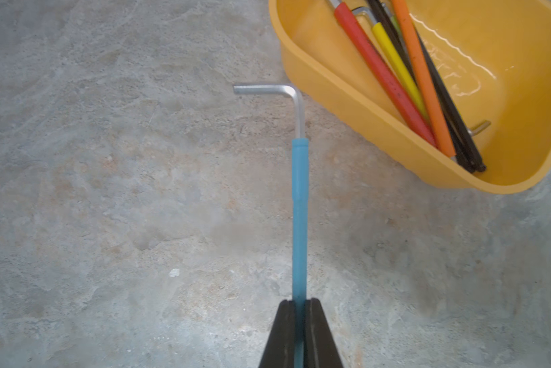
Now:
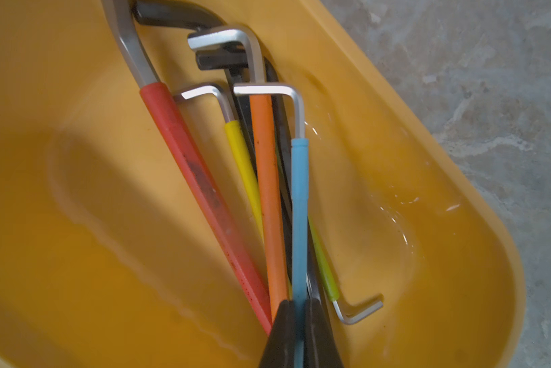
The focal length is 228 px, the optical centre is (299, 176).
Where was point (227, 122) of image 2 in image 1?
[373, 25]
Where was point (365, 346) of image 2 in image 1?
[487, 149]
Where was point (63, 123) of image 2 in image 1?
[289, 36]
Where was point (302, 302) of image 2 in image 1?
on the gripper
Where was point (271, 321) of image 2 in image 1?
[427, 129]
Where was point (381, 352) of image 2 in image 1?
[501, 141]
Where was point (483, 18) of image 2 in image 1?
out of view
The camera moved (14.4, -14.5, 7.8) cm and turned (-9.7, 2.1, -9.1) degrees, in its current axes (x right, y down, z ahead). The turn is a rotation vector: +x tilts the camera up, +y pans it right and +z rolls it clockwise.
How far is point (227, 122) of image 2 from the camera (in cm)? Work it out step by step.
Same point in image 1: (373, 25)
Lens distortion: small, but non-square pixels can throw off triangulation
Depth by eye ≈ 14.3 cm
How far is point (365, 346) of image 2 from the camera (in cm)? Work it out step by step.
Same point in image 1: (487, 149)
Lens distortion: small, but non-square pixels can throw off triangulation
Depth by eye ≈ 15.7 cm
